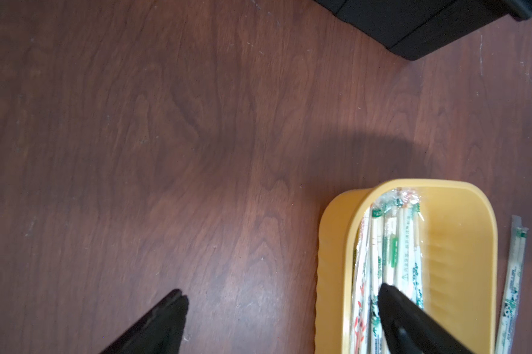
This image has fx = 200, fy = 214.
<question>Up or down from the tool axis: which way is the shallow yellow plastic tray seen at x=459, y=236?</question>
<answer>Down</answer>
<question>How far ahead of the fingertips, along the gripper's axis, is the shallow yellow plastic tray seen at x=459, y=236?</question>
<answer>About 95 millimeters</answer>
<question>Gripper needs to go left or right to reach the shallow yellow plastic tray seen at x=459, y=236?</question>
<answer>Right</answer>
